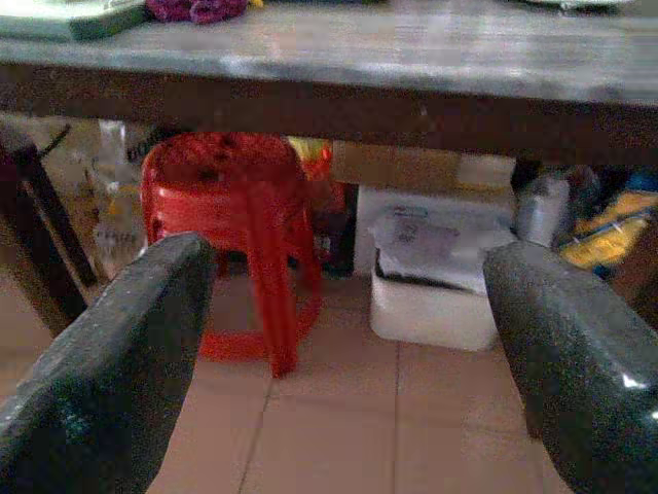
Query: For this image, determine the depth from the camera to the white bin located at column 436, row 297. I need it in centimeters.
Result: about 87.2cm
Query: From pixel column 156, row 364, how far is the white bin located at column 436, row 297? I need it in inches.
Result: about 33.4in
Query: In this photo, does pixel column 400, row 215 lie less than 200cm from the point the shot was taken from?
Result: yes
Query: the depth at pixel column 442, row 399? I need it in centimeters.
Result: about 89.0cm
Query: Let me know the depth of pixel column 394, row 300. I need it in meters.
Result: about 0.903m
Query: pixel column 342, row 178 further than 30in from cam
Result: yes
